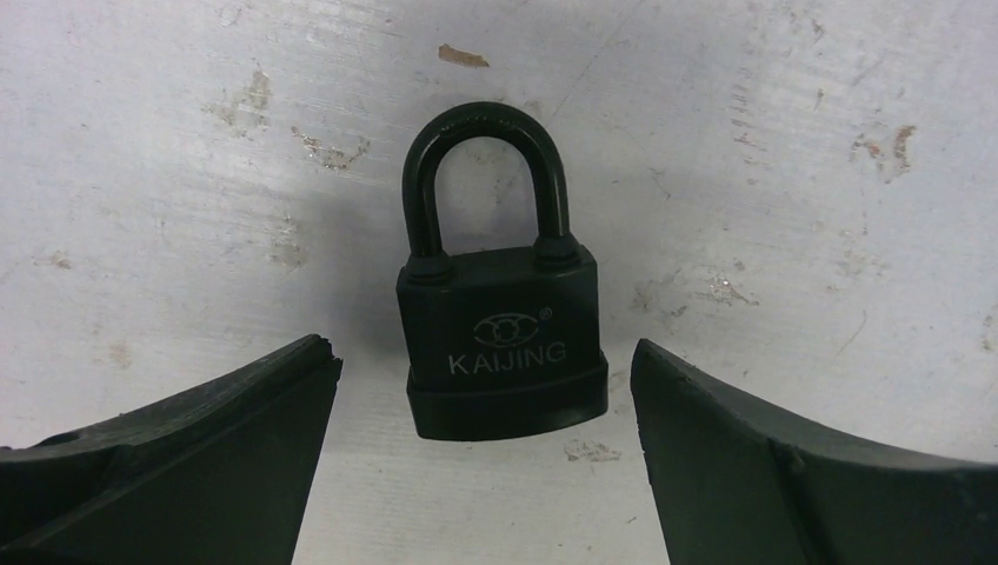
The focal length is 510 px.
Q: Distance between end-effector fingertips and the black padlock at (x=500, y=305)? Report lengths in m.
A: Around 0.024m, I'd say.
